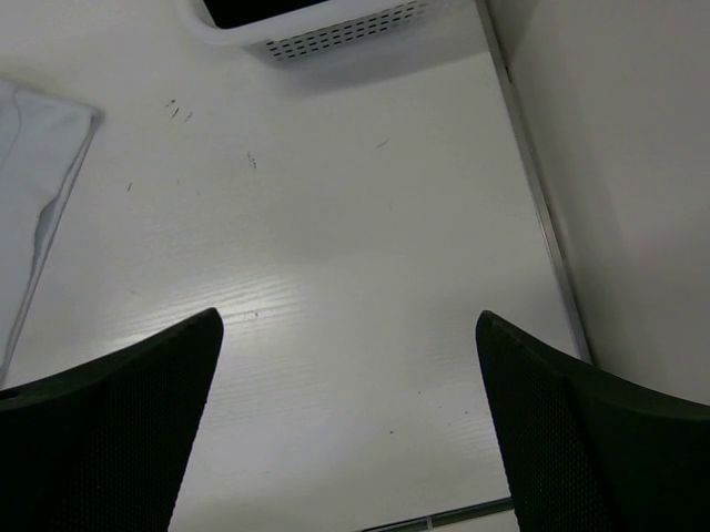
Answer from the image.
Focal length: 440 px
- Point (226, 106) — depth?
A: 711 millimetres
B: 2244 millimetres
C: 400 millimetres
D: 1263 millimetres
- C
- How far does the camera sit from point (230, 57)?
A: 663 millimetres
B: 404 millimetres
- B
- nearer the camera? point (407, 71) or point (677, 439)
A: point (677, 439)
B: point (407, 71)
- A
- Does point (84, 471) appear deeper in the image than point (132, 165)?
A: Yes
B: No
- B
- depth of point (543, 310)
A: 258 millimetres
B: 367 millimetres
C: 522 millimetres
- B
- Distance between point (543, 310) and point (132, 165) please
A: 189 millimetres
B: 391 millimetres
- B
